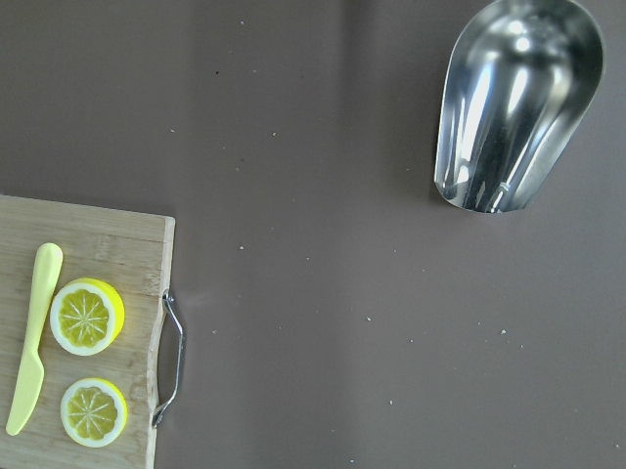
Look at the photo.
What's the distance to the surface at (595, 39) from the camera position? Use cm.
around 28 centimetres
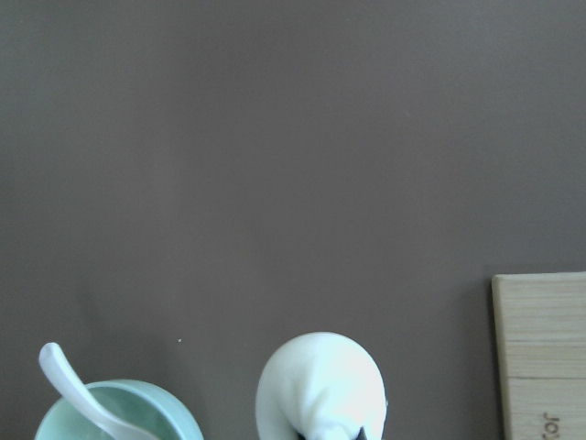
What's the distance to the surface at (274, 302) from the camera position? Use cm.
around 32 centimetres
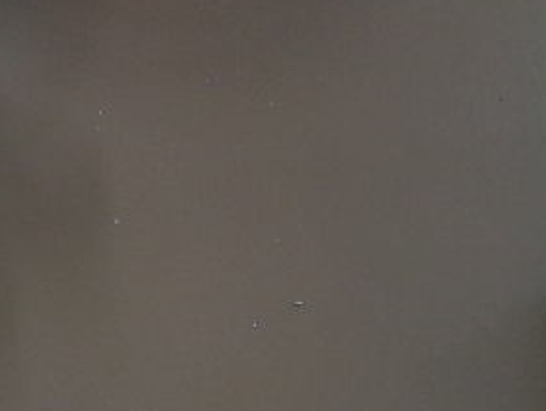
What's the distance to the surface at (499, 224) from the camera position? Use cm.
around 40 centimetres
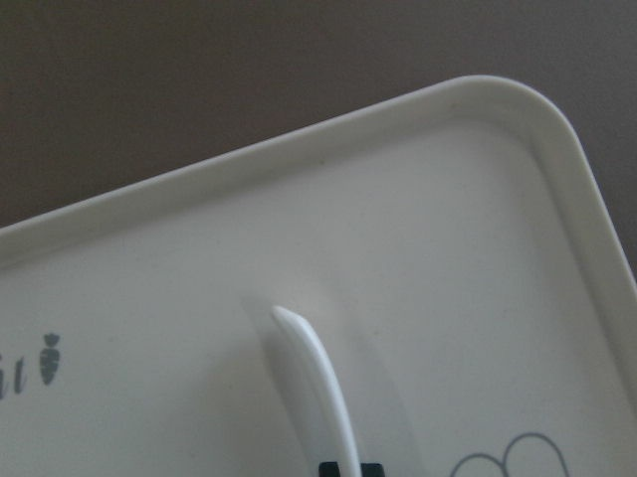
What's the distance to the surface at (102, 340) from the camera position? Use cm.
around 16 centimetres
